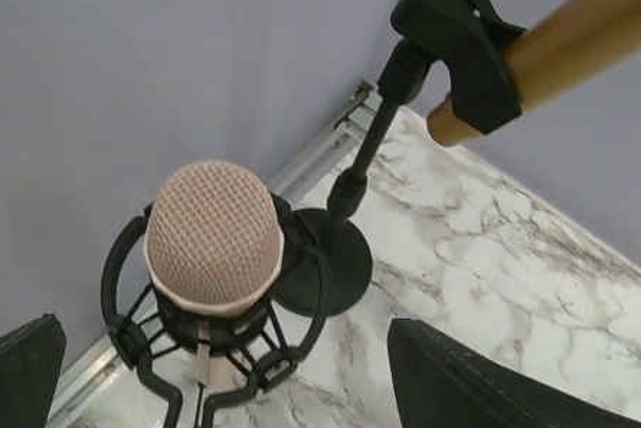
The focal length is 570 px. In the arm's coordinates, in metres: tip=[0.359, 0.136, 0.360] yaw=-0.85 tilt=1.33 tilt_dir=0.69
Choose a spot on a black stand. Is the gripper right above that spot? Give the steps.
Black stand: at (445, 19)
Going straight down, the gripper lands at: (214, 397)
Error right in the image ~ 0.099 m
Error up in the image ~ 0.164 m
Image right, in the arm's axes = (cos(yaw), sin(yaw)) = (cos(-0.85), sin(-0.85)) = (0.660, -0.751)
Image up, in the arm's axes = (-sin(yaw), cos(yaw)) = (0.751, 0.660)
Move = error right * image right + error up * image up = 0.099 * (0.660, -0.751) + 0.164 * (0.751, 0.660) = (0.189, 0.034) m
Target = tip + move = (0.359, 0.136) + (0.189, 0.034) = (0.548, 0.170) m
Distance to move = sqrt(0.189**2 + 0.034**2) = 0.192 m
Lined up (within 0.02 m)? 0.192 >= 0.02, so no
